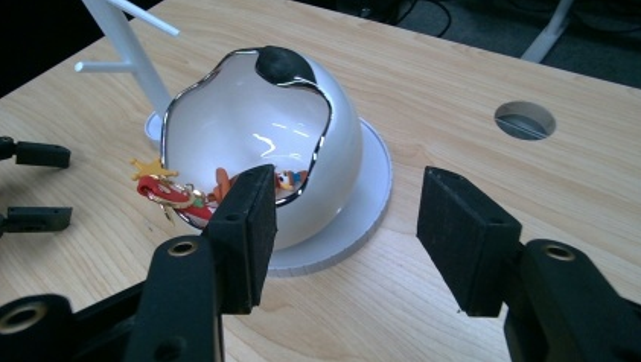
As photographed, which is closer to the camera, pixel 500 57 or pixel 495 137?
pixel 495 137

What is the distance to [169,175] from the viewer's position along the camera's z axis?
0.707 ft

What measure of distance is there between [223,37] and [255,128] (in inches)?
9.71

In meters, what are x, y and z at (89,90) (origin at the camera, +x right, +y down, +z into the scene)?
(-0.286, -0.112, 0.406)

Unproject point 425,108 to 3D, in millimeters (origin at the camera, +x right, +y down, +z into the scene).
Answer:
(101, -69, 317)

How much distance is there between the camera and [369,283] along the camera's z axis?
0.23 metres

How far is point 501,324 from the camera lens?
0.666ft

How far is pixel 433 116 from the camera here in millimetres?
310

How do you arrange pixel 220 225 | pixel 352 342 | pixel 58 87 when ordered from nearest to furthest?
pixel 220 225 → pixel 352 342 → pixel 58 87

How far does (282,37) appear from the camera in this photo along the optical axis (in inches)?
16.52

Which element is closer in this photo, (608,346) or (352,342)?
(608,346)

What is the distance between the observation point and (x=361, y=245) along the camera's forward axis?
0.796 feet

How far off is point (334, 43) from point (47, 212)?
0.33 m

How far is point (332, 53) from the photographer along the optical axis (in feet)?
1.26

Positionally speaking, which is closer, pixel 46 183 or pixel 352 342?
pixel 352 342

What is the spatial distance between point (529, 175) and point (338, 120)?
179mm

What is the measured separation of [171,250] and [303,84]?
5.14 inches

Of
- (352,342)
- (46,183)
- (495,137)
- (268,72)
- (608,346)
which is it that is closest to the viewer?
(608,346)

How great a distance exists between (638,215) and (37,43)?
36.64 inches

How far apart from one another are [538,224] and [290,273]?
0.18 metres

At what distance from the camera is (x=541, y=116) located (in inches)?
12.00

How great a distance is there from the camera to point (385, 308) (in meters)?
0.22

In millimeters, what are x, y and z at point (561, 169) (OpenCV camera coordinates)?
(191, -9, 261)
